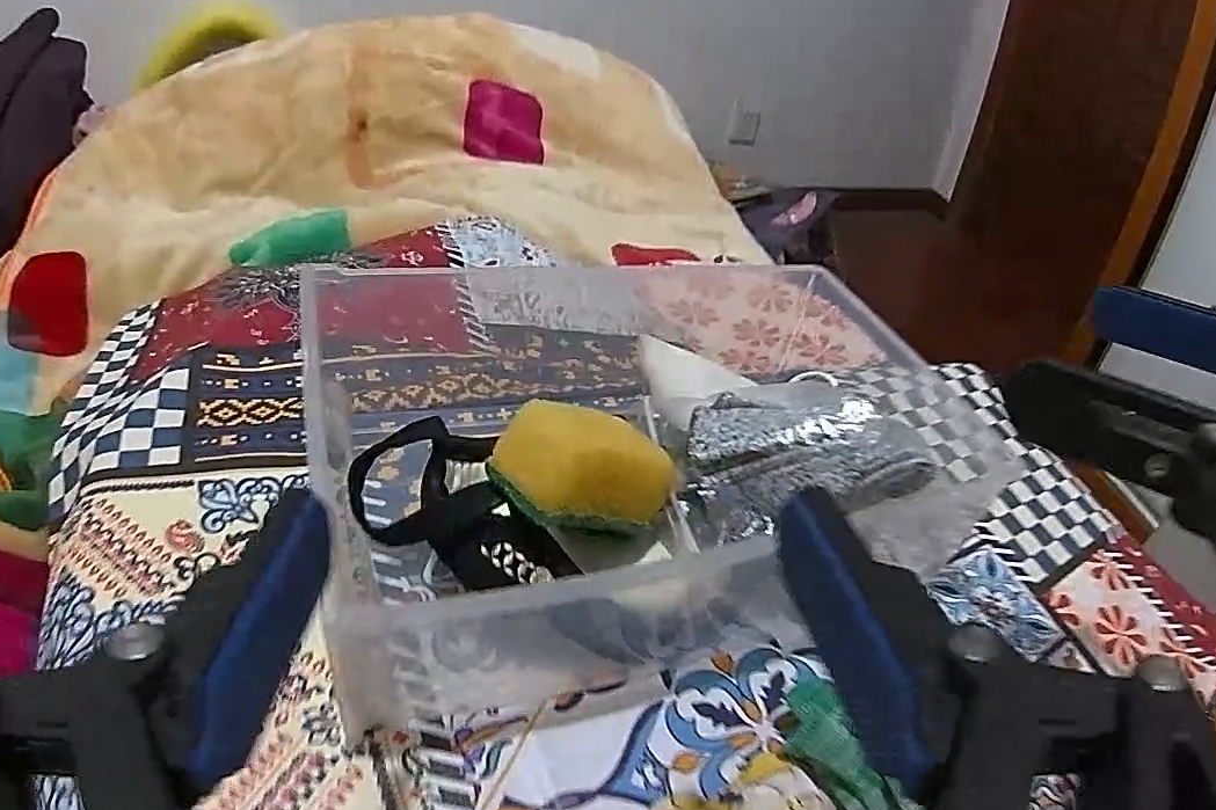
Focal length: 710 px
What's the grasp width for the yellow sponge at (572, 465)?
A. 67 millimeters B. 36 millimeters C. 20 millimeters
B
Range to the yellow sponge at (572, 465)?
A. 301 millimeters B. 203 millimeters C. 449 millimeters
B
